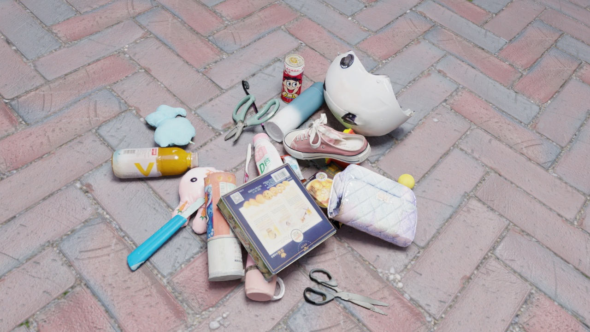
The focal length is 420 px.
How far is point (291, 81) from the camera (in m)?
1.111
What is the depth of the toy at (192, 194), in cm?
94.3
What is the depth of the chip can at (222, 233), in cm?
86.7
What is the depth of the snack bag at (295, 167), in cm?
102.7
